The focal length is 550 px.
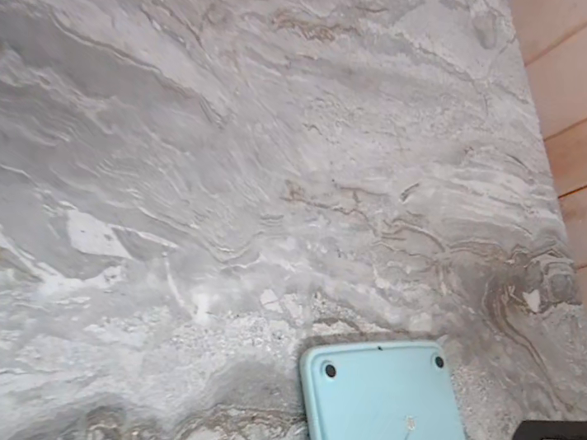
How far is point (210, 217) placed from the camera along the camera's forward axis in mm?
331

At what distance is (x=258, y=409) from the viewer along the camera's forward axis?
0.310 m

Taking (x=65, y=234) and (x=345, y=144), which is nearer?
(x=65, y=234)

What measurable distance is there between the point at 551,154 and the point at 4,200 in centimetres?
49.8

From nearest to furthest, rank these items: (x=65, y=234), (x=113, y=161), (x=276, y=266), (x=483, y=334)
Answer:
1. (x=65, y=234)
2. (x=113, y=161)
3. (x=276, y=266)
4. (x=483, y=334)

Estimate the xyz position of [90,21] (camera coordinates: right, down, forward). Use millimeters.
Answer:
(-115, -100, 327)

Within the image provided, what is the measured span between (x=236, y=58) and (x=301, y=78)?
4.9 centimetres

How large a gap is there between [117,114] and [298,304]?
147 mm

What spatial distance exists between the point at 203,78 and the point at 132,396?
0.609ft

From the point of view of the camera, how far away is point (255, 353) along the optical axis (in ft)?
1.051

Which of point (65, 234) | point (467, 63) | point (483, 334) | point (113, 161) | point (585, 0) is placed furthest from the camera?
point (585, 0)

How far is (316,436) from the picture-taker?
31.2cm

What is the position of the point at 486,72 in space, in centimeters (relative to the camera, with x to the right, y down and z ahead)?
(16.0, -10.9, 51.4)

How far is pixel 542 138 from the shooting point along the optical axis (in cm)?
53.5

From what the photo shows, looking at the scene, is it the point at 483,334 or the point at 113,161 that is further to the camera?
the point at 483,334

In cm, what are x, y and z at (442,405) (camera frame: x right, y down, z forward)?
(9.9, 11.7, 36.3)

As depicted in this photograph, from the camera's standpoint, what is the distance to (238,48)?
1.242 feet

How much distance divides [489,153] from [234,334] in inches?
11.03

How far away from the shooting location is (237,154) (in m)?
0.354

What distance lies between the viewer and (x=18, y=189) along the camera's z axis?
0.277m

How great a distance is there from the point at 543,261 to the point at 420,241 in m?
0.141

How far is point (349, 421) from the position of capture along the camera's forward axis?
32.1 centimetres

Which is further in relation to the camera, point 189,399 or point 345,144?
point 345,144
